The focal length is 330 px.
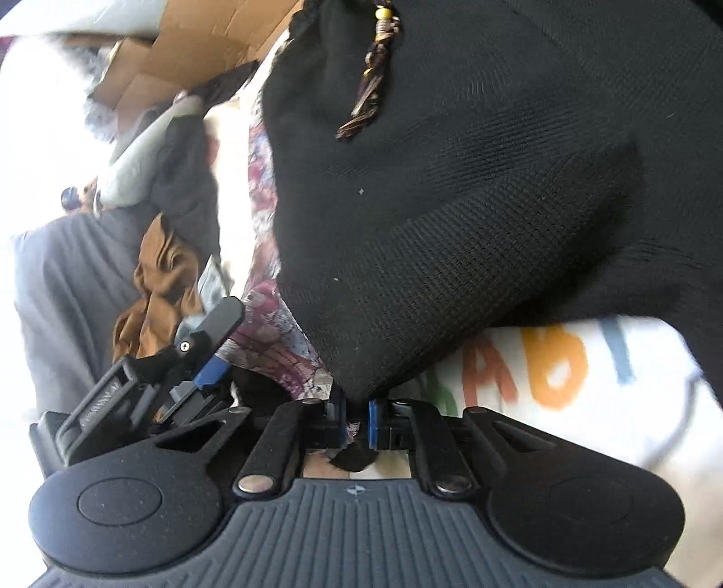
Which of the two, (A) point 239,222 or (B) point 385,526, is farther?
(A) point 239,222

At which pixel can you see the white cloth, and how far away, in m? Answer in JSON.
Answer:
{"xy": [588, 430], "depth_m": 0.104}

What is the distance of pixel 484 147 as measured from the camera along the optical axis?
13.1 cm

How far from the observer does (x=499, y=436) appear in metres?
0.07

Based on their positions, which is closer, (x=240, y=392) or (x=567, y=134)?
(x=567, y=134)

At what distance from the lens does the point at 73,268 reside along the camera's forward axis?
0.48 meters

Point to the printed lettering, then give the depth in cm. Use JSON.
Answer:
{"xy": [547, 362], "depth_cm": 12.1}

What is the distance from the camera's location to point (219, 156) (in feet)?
1.38

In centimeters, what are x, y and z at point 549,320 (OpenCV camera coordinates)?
(7.7, 0.5, 11.9)

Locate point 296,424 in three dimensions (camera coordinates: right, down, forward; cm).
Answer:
(-1.6, 3.0, 8.3)

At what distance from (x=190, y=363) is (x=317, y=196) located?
144 millimetres

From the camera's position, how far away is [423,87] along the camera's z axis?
0.16m

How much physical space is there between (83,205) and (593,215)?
840 mm

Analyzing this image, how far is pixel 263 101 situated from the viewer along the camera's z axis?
0.911 ft

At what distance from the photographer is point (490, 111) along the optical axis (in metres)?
0.13

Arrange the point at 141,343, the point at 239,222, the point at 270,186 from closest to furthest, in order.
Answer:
1. the point at 270,186
2. the point at 239,222
3. the point at 141,343

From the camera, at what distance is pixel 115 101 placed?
19.22 inches

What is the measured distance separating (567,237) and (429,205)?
76 mm

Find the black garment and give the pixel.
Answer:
(452, 204)

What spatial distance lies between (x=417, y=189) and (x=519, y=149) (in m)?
0.06
